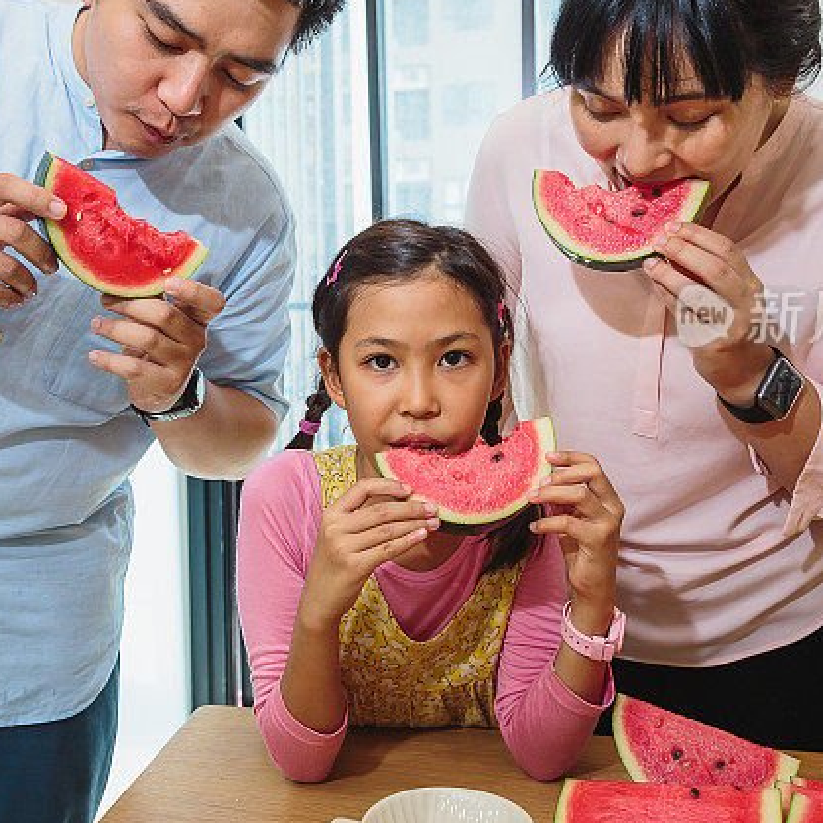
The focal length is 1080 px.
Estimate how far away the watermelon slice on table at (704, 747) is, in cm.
132.3
